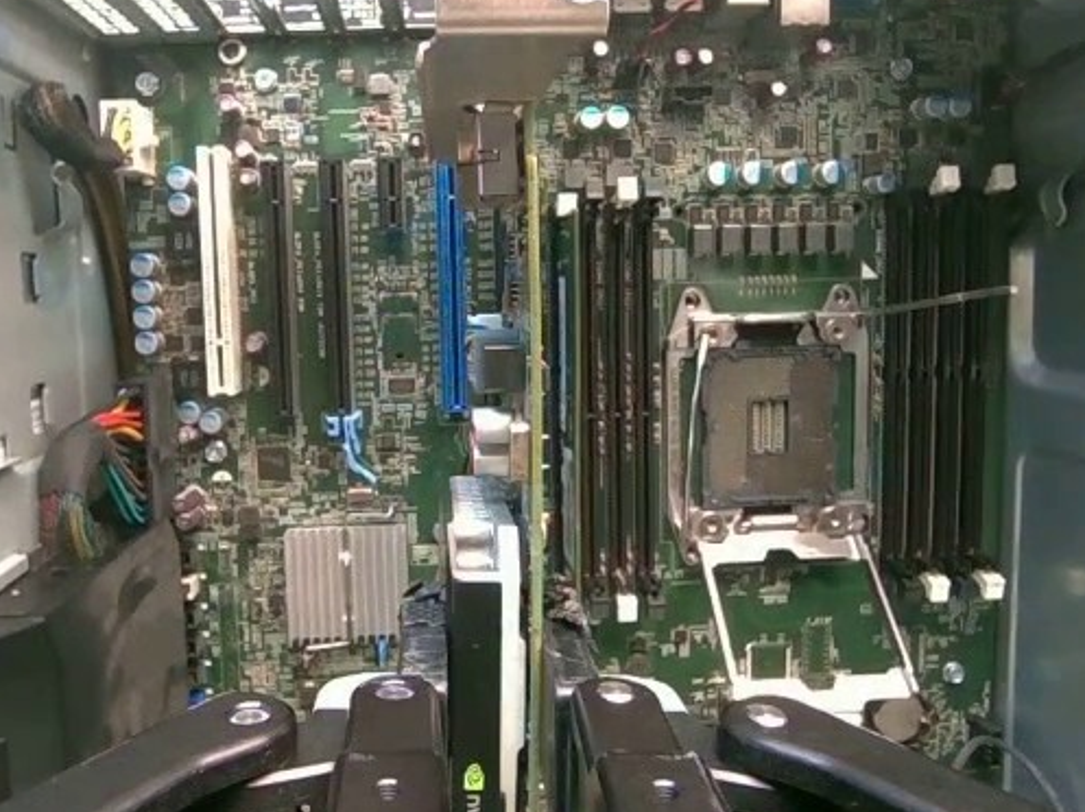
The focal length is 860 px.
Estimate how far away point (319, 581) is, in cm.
31.5
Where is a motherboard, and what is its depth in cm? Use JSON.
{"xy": [385, 332], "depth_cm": 31.3}
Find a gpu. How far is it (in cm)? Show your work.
Pixel: (490, 636)
Edge pixels: (448, 667), (525, 667)
Size in the image = 525 - 448 = 77 px
True size ≈ 1.1 cm
Depth = focal length * true size / size in the image = 860 * 1.1 / 77 = 12.3 cm
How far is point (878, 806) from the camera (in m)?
0.085
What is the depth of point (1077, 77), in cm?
27.9
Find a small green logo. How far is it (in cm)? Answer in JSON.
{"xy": [474, 778], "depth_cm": 12.8}
